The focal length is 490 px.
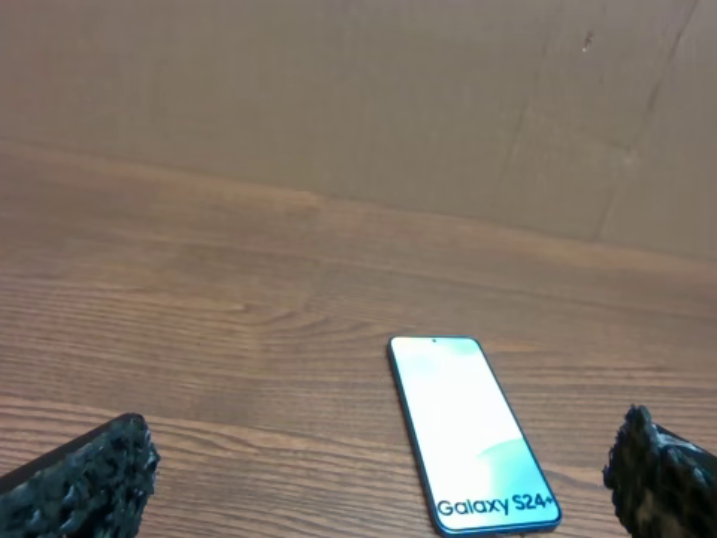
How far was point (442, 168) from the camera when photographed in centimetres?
58.1

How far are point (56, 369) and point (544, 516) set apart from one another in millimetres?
306

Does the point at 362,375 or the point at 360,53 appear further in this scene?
the point at 360,53

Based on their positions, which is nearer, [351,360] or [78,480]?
[78,480]

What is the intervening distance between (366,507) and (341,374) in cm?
10.1

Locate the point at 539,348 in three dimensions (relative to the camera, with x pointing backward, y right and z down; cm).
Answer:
(-39.9, 15.3, 6.7)

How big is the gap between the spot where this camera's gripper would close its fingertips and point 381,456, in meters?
0.21

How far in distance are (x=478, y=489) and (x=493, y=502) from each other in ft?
0.04

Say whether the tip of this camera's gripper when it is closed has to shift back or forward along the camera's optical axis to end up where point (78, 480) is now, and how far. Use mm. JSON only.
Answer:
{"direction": "back", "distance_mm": 19}

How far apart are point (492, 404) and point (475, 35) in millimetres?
391

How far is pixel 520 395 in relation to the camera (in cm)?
34.8

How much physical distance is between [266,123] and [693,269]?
0.56 meters

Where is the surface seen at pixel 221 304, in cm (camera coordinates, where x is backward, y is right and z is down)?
(-39.3, -10.7, 2.8)

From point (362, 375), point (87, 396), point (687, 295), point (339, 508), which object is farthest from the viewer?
point (687, 295)

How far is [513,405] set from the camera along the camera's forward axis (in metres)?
0.34

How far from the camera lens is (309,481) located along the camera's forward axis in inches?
10.63

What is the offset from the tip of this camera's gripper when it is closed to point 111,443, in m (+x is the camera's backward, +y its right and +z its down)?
(0.011, -0.047, -0.005)

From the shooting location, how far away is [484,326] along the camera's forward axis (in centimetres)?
41.5

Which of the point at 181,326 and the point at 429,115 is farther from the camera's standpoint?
the point at 429,115

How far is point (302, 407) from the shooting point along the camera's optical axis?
1.029ft

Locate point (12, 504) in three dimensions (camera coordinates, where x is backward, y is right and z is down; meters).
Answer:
(-0.065, -0.044, 0.030)

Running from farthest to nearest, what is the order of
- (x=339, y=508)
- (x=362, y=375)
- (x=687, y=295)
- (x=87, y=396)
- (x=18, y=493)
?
1. (x=687, y=295)
2. (x=362, y=375)
3. (x=87, y=396)
4. (x=339, y=508)
5. (x=18, y=493)

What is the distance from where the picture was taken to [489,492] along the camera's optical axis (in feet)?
0.90

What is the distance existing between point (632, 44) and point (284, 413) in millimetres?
520

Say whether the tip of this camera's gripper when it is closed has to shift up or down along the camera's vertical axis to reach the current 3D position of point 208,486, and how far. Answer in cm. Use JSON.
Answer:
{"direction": "down", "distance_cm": 8.1}

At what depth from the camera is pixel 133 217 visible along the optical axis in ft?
1.60

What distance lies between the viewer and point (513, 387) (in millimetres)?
355
